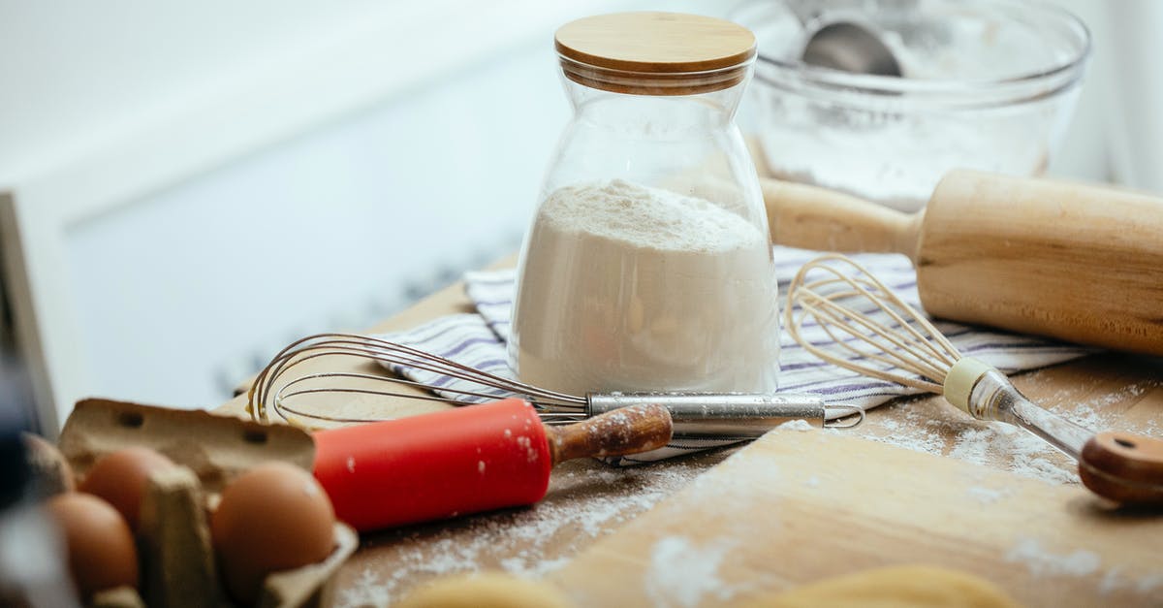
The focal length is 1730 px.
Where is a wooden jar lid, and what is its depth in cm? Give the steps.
Location: (655, 52)
Edges: (557, 50), (752, 55)
Apparent size = √((752 − 557)² + (55 − 50)²) = 195 px
True size ≈ 9.5 cm
Depth = focal length × true size / apparent size = 1730 × 9.5 / 195 = 84.3 cm
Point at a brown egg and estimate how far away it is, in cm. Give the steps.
Location: (269, 527)
Edges: (225, 580), (313, 476)
Apparent size = √((313 − 225)² + (580 − 476)²) = 136 px
True size ≈ 5.5 cm
Depth = focal length × true size / apparent size = 1730 × 5.5 / 136 = 70.0 cm
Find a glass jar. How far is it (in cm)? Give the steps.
Location: (647, 219)
Edges: (641, 390), (658, 13)
Apparent size = √((658 − 641)² + (390 − 13)²) = 377 px
True size ≈ 18.8 cm
Depth = focal length × true size / apparent size = 1730 × 18.8 / 377 = 86.3 cm
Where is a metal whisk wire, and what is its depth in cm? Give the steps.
Location: (382, 354)
Edges: (258, 372), (583, 399)
Apparent size = √((583 − 258)² + (399 − 372)²) = 326 px
True size ≈ 17.0 cm
Depth = focal length × true size / apparent size = 1730 × 17.0 / 326 = 90.2 cm
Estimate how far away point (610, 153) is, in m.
0.871
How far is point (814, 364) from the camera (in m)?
0.979
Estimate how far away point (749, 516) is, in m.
0.772
